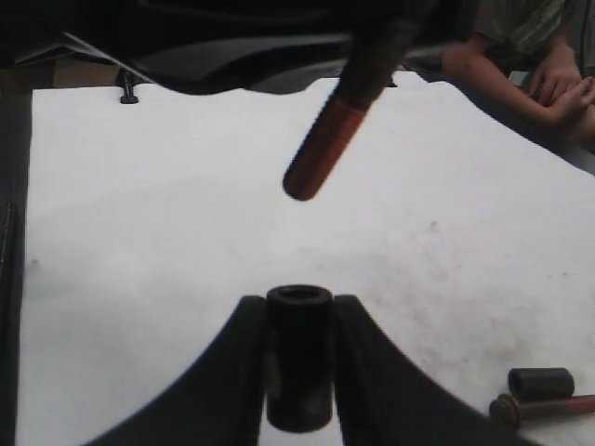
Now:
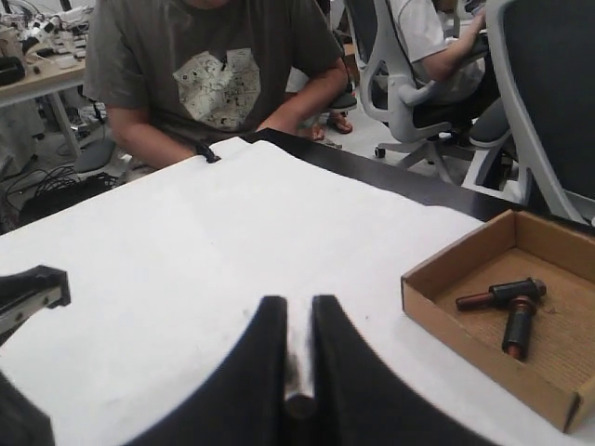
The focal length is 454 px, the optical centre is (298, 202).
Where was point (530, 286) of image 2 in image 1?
out of view
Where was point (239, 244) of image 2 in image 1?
[422, 166]
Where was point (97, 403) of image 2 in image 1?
[290, 245]
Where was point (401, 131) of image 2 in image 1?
hidden
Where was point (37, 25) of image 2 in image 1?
out of view
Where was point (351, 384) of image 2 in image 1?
on the gripper
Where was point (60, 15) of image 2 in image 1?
out of view
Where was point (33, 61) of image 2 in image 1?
out of view
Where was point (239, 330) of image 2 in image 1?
[426, 237]
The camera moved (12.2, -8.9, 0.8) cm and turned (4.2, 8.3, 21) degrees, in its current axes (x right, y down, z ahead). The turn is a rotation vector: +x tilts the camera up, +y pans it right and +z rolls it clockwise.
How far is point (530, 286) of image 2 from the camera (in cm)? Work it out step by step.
In image 1: out of view, so can't triangulate
Depth ≈ 39.5 cm
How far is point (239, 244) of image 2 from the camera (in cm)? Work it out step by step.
In image 1: (422, 166)
Lens distortion: small
Corrected for the turn = (422, 166) rotated by (-4.2, -8.3, -21) degrees = (340, 170)
Shift in x = 340 − 239 = 101 px
Pixels from centre = 340 − 298 = 42 px
Depth = (focal length × move right − pixels from centre × move ahead) ÷ shift = (454 × 12.2 − 42 × 0.8) ÷ 101 = (5538.8 − 33.6) ÷ 101 = 5505.2 ÷ 101 = 54.5 cm
